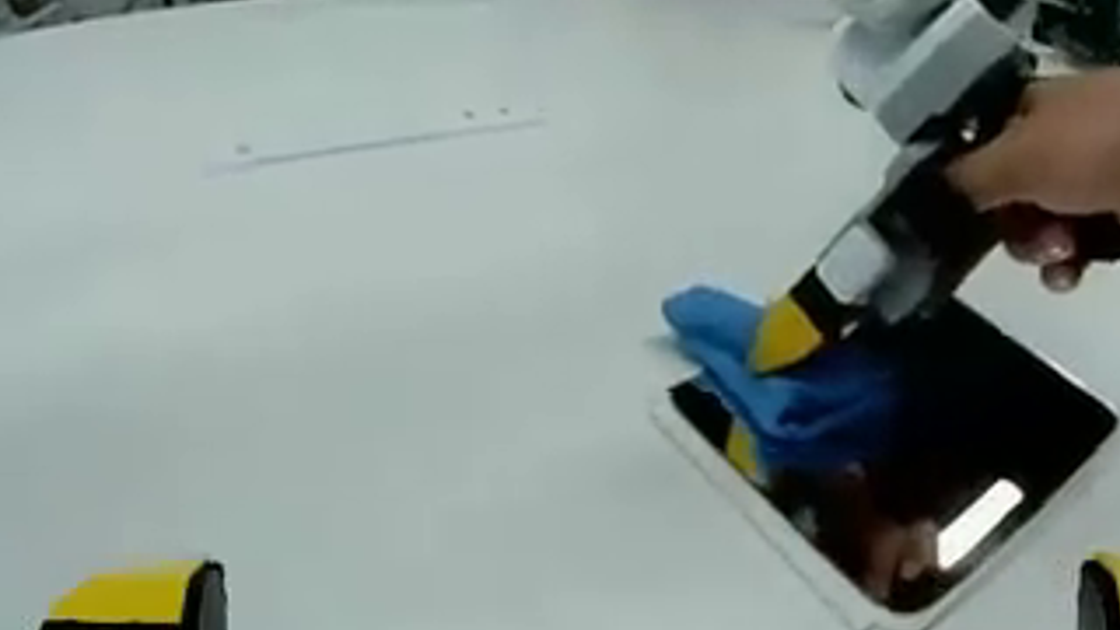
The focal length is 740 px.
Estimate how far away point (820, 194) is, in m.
0.618
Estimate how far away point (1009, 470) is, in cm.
33.2
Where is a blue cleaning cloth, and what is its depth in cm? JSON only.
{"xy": [824, 411], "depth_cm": 32.3}
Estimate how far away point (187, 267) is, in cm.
39.9
